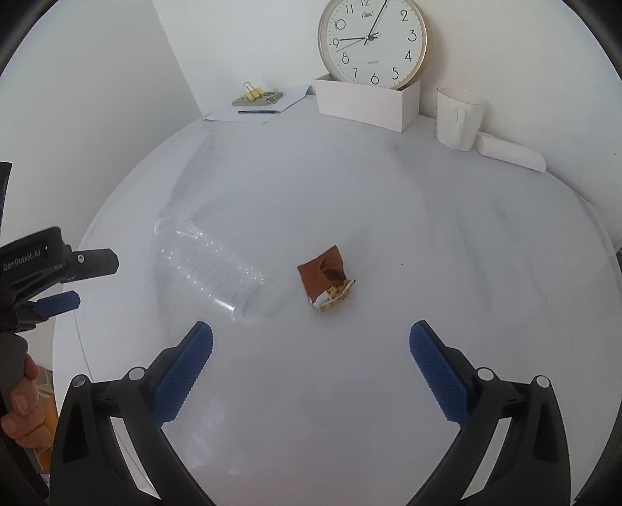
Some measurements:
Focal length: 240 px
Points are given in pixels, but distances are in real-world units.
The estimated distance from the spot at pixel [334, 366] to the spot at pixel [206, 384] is 5.6 inches.
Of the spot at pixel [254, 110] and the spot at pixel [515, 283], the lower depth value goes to the spot at pixel [515, 283].
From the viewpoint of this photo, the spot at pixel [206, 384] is 8.7 inches away.
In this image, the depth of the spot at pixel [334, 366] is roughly 8.3 inches.
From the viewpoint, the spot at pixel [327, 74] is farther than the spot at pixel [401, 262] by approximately 6.1 inches.
